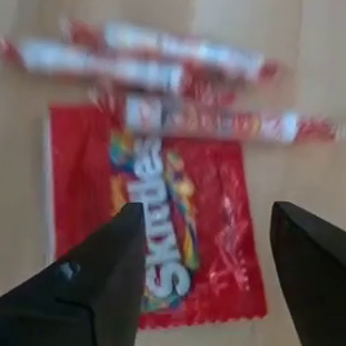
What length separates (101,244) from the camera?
0.265 feet

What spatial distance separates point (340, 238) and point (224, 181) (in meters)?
0.070

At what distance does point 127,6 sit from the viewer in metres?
0.179

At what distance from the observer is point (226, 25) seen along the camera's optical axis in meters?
0.175

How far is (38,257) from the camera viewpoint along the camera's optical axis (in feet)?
0.499

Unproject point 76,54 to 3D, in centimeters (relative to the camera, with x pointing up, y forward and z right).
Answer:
(4.6, 16.2, -3.7)

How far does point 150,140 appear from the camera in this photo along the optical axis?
156 mm

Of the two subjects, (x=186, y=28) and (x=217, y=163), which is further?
(x=186, y=28)

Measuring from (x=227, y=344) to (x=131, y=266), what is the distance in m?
0.077

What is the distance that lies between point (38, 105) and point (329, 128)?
11.5 centimetres

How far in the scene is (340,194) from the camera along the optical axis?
155 millimetres

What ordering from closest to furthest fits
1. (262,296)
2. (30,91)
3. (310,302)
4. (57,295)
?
(57,295), (310,302), (262,296), (30,91)

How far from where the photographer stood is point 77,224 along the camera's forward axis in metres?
0.149

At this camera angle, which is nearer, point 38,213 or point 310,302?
point 310,302

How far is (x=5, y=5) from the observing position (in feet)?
0.592

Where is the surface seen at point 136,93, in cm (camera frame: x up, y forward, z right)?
(3.1, 16.0, -1.4)
